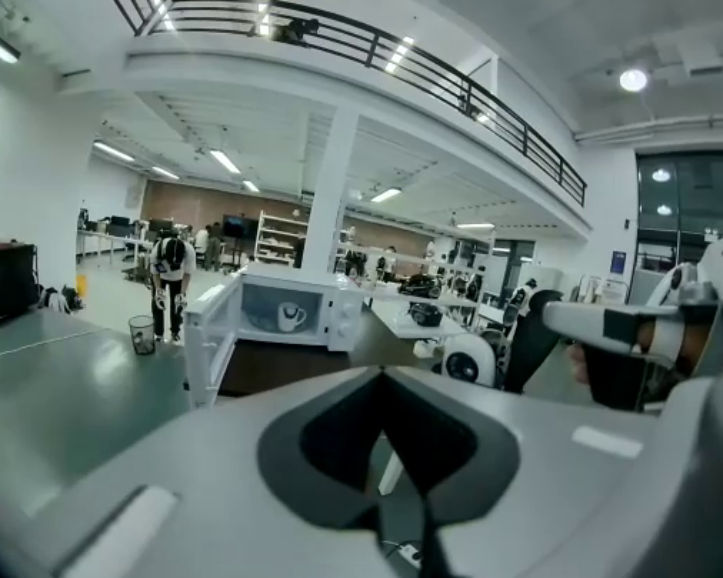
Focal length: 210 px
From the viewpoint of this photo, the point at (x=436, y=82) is 5.6 feet away.
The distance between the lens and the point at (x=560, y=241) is 12.4 feet.
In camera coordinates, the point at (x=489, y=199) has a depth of 11.2 feet.
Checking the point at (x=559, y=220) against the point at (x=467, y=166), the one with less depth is the point at (x=467, y=166).
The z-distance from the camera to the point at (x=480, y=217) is 14.7 feet.
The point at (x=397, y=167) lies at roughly 10.1 feet from the camera.
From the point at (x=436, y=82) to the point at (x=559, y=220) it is 9.7 feet.
